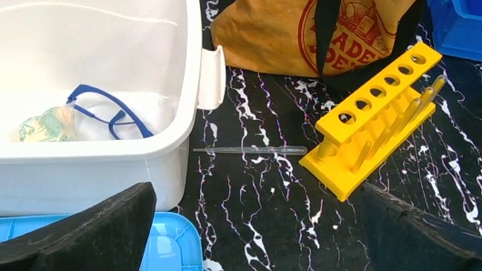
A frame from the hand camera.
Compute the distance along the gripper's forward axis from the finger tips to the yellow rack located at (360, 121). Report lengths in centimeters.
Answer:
21.1
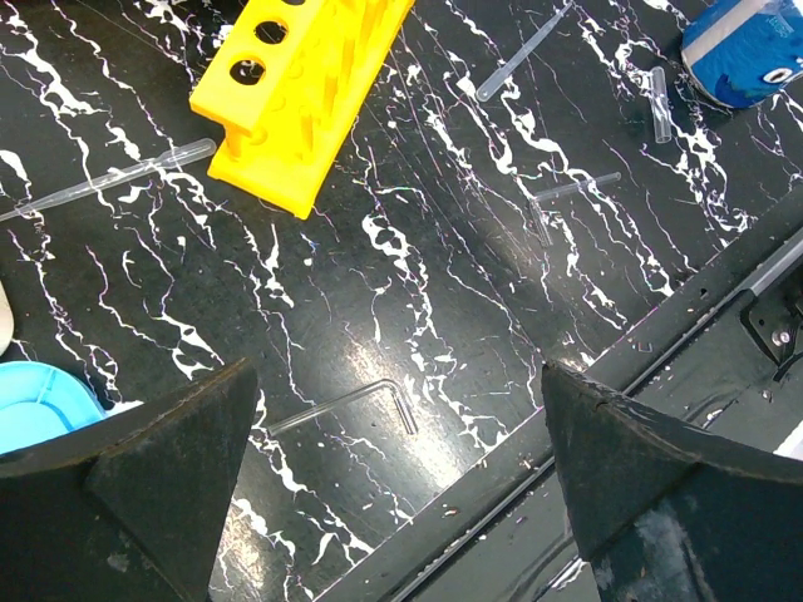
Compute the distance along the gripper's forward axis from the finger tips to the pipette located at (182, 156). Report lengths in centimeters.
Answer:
23.4
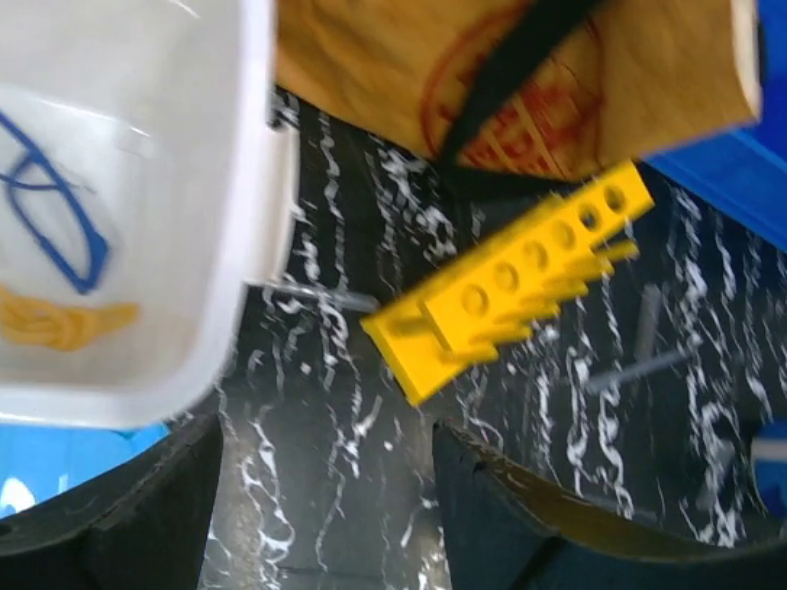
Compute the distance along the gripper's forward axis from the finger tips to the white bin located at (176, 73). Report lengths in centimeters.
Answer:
24.7
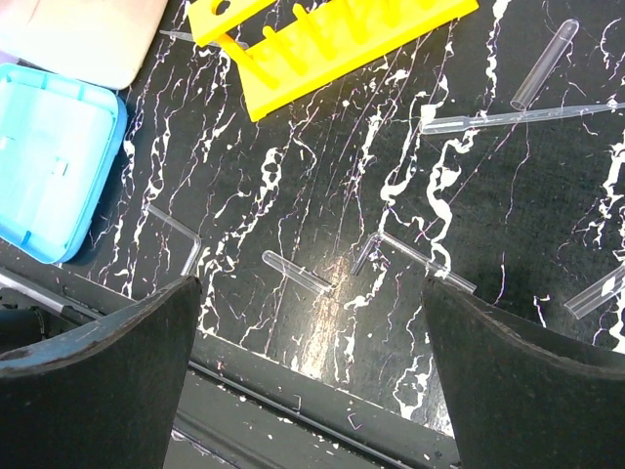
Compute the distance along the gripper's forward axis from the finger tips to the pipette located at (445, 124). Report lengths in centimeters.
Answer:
20.4
